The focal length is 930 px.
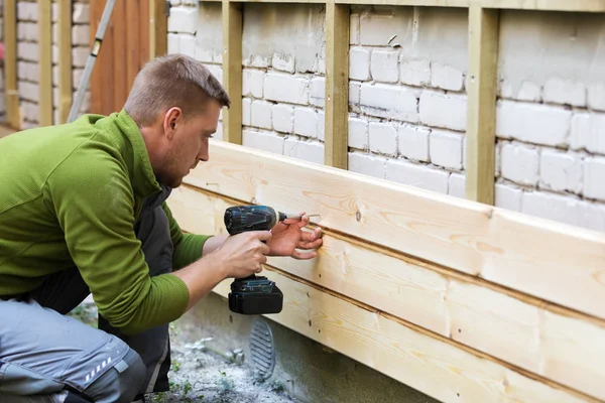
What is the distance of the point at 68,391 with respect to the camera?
2.82 m

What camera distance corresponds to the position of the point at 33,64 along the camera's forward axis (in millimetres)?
6543

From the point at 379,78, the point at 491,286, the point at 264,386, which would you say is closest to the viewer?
the point at 491,286

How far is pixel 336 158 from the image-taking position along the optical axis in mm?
3424

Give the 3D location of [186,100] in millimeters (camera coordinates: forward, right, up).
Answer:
(2855, -358, 311)

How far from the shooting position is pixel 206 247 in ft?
11.5

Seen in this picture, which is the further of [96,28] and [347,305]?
[96,28]

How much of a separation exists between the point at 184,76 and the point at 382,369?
3.81ft

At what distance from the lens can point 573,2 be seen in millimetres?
2334

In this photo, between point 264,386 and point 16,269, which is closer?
point 16,269

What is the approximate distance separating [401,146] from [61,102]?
334 cm

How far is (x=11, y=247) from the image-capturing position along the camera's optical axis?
2846 millimetres

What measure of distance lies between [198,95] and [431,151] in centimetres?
77

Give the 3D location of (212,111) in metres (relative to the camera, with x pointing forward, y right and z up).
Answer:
(2.93, -0.28, 0.28)

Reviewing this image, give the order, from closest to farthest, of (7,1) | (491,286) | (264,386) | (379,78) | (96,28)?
(491,286), (379,78), (264,386), (96,28), (7,1)

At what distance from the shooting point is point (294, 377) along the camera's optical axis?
3756 millimetres

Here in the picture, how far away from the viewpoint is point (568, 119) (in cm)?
249

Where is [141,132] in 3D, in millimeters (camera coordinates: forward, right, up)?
(2873, -497, 213)

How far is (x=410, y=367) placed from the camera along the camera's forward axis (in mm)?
2967

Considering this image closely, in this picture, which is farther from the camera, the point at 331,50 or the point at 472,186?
the point at 331,50

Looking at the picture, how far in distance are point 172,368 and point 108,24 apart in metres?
2.26

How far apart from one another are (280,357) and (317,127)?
975 mm

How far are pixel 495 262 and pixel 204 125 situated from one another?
0.99 metres
